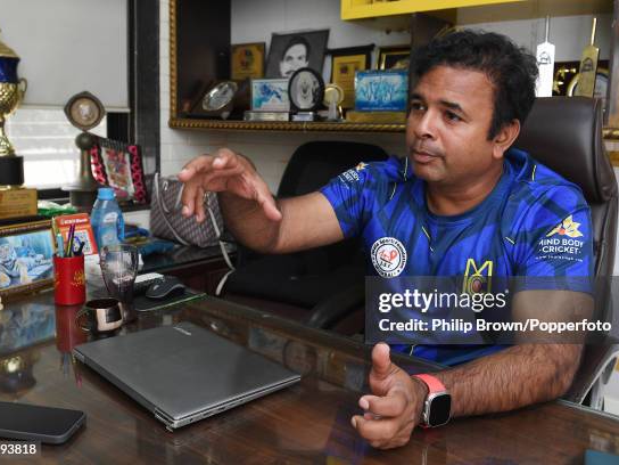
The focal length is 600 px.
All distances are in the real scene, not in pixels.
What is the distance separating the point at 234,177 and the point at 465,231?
0.59m

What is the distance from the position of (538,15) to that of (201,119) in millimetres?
1725

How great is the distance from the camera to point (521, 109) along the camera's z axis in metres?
1.53

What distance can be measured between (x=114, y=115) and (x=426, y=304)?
93.6 inches

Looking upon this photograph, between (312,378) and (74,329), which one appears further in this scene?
(74,329)

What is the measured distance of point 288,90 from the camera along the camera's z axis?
9.28ft

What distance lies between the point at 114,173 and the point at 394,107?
1.52 metres

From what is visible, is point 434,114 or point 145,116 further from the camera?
point 145,116

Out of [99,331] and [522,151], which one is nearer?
[99,331]

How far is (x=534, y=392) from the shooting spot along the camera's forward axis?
100cm

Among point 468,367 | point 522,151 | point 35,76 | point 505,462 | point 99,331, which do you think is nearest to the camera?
point 505,462

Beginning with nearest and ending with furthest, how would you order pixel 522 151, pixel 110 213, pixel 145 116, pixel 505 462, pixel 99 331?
pixel 505 462 < pixel 99 331 < pixel 522 151 < pixel 110 213 < pixel 145 116

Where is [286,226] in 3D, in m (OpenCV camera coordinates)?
(-0.06, -0.02, 1.61)

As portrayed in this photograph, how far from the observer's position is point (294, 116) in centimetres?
278

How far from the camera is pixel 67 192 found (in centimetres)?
307

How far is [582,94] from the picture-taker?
214 cm

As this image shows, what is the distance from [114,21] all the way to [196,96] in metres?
0.56

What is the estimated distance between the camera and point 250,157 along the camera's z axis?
3.46 metres

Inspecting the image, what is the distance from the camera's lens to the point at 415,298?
1.62m

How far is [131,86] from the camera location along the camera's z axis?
330cm

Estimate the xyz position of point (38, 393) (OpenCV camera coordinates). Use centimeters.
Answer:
(-45, 27, 100)

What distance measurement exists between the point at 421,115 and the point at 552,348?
2.17 feet

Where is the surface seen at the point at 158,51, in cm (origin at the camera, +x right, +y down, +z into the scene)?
(-80, -96, 322)
